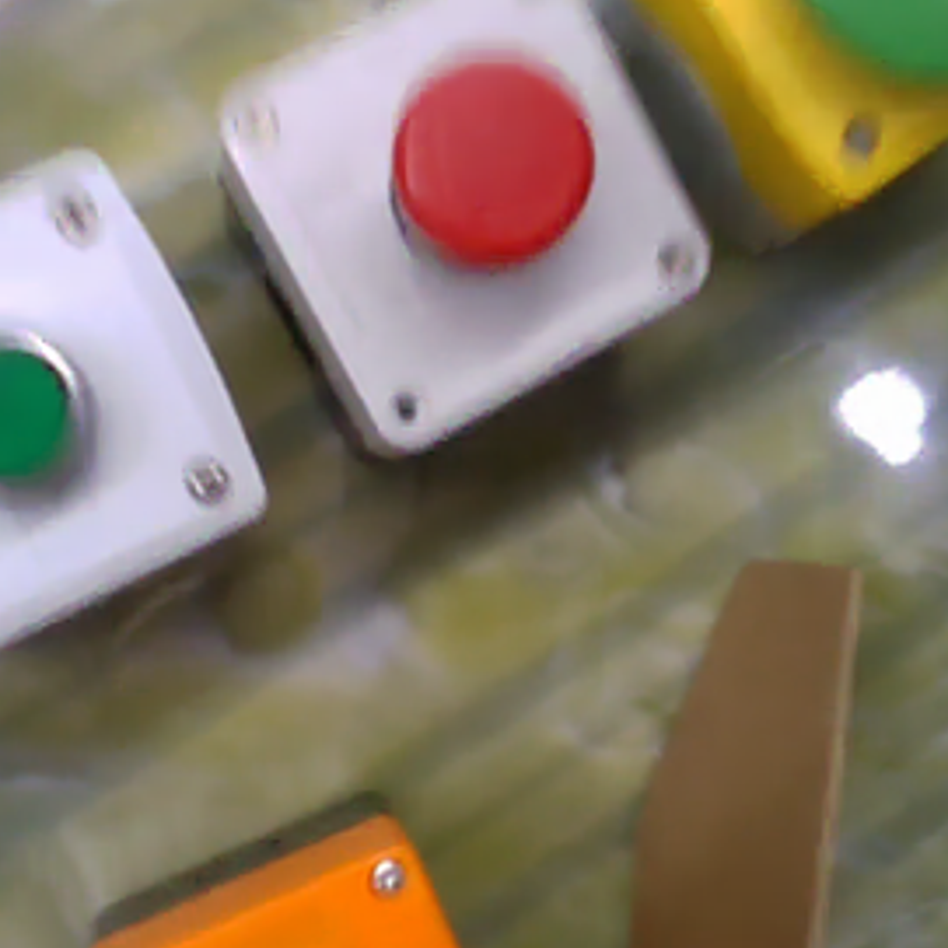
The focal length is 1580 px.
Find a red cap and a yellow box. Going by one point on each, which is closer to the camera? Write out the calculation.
Red cap: pixel (491, 145), depth ≈ 28.8 cm
Yellow box: pixel (802, 96), depth ≈ 32.0 cm
Comparison: 28.8 < 32.0
Answer: red cap
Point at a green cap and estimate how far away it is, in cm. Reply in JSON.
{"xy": [942, 15], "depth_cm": 30.7}
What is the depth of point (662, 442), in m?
0.39
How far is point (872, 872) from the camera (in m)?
0.40
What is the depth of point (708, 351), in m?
0.39
